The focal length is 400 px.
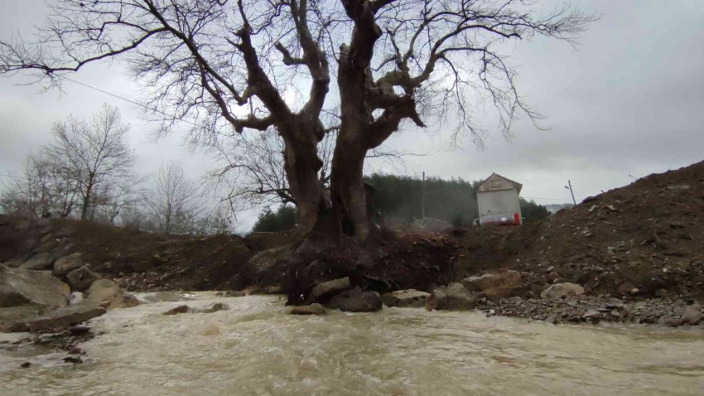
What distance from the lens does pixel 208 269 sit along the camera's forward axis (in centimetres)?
1398

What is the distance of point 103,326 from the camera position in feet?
17.3

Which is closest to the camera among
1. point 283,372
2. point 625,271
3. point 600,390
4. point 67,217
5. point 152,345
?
point 600,390

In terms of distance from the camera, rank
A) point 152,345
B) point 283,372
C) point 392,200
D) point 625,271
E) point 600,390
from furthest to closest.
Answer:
point 392,200, point 625,271, point 152,345, point 283,372, point 600,390

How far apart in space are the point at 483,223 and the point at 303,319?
56.4 feet

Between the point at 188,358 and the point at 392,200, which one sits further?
the point at 392,200

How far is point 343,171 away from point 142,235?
13.3 meters

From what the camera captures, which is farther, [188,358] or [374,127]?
[374,127]

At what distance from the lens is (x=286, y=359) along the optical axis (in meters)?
3.63

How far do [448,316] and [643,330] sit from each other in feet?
7.98

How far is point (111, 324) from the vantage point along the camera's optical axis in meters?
5.47

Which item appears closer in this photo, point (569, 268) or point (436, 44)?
point (569, 268)

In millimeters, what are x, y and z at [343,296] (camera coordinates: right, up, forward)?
(-161, -1821, 7395)

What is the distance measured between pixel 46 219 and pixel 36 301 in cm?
1583

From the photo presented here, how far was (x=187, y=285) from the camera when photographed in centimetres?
1310

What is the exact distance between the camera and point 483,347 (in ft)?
12.7

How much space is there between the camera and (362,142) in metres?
8.99

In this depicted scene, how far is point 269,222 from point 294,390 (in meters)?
23.7

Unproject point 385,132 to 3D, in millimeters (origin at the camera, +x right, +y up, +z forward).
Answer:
(758, 1470, 9008)

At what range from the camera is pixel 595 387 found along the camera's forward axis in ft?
8.50

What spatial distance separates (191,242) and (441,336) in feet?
46.0

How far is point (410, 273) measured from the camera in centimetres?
898

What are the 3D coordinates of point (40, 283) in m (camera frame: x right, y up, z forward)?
(-5.52, -1.52, 7.07)
